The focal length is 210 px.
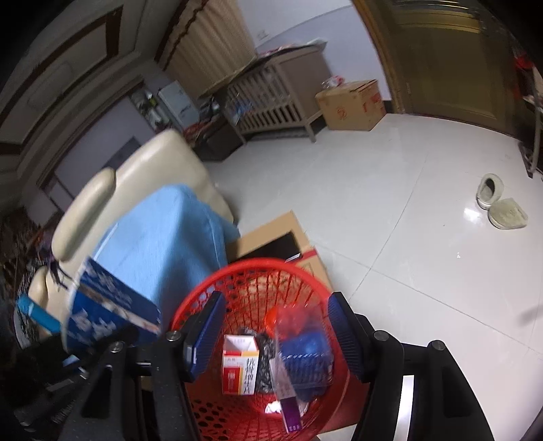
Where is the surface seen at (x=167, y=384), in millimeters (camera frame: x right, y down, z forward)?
(-35, 48, 50)

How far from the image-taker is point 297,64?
131.4cm

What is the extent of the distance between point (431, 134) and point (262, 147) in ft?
5.826

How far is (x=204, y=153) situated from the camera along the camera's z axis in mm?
2662

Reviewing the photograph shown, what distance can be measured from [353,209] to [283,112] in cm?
127.1

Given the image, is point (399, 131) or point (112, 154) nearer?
point (399, 131)

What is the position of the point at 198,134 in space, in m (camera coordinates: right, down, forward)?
(-1.055, -1.444, 2.489)

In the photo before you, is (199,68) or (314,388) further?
(199,68)

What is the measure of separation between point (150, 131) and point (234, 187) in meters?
3.676

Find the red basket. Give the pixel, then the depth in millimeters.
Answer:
(237, 271), 277 millimeters

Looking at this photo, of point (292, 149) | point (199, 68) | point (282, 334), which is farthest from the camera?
point (199, 68)

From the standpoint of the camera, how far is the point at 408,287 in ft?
2.106

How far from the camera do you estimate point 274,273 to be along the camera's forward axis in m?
0.261

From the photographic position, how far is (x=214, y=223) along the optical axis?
1.439 feet

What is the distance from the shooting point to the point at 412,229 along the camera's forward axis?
2.556ft

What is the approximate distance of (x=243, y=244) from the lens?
1.659 feet

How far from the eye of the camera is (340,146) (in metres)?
1.485

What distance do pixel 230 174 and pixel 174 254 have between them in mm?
1983
